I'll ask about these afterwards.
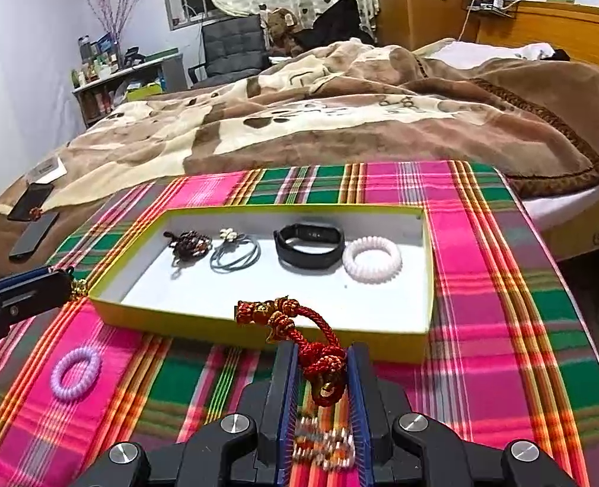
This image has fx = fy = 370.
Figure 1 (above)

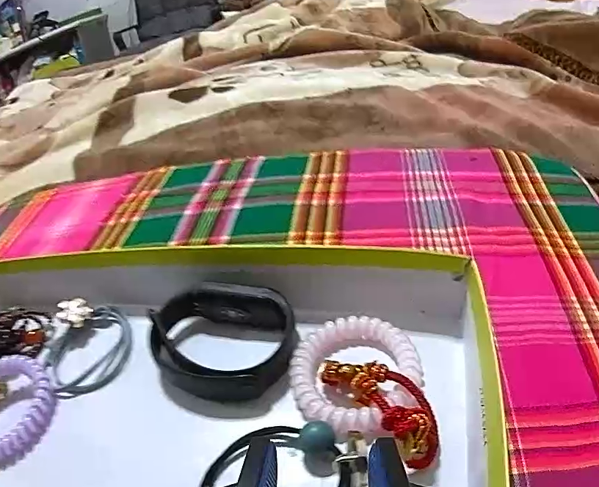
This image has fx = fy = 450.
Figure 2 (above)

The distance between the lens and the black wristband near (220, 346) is 19.4 centimetres.
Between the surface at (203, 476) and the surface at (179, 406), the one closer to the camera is the surface at (203, 476).
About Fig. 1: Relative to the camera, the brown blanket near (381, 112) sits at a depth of 87.3 centimetres.
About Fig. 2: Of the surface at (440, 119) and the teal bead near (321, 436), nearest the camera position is the teal bead near (321, 436).
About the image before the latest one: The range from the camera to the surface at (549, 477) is 4.9 centimetres.
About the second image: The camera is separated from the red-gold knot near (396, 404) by 14.5 centimetres.
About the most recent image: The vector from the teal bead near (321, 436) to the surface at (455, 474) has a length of 4.9 centimetres.
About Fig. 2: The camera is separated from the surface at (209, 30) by 127.8 centimetres.
